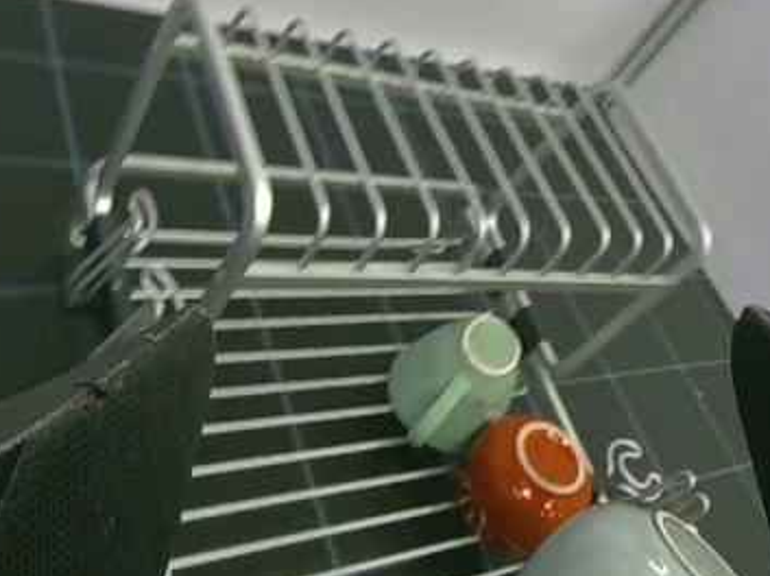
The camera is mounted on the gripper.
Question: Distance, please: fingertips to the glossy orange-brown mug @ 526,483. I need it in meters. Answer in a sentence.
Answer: The glossy orange-brown mug @ 526,483 sits 0.386 m from the gripper's fingertips.

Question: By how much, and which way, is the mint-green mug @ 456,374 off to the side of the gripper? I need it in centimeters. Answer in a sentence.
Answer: The arm's lateral step to align the jaws with the mint-green mug @ 456,374 is 1.6 cm to the left.

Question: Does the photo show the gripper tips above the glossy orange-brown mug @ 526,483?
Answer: Yes.

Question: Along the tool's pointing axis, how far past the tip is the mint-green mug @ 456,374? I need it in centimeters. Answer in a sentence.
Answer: The approach depth from the fingertips to the mint-green mug @ 456,374 is about 19.4 cm.

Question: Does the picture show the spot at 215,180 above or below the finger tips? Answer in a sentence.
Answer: In the picture, the spot at 215,180 is above the finger tips.

